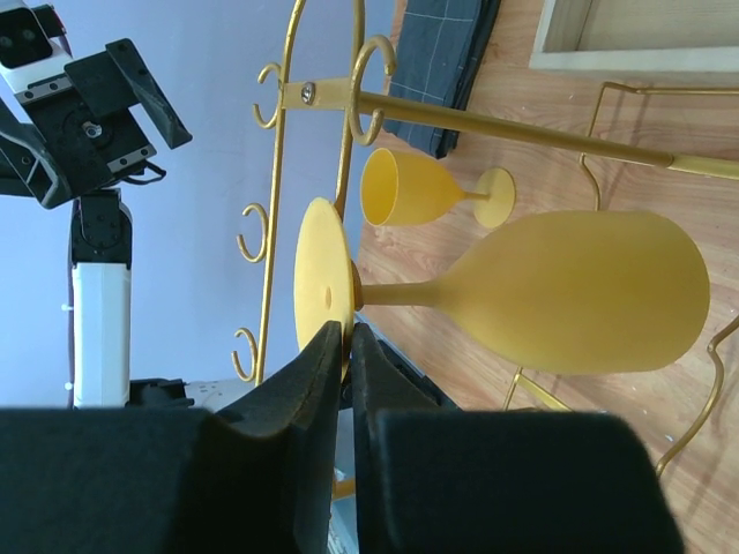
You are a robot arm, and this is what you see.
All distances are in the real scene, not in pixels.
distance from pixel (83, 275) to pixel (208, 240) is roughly thirty-eight centimetres
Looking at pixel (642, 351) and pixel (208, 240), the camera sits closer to pixel (642, 351).
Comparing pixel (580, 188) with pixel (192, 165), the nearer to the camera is pixel (580, 188).
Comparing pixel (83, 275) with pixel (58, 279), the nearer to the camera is pixel (83, 275).
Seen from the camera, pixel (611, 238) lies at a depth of eighteen centimetres.
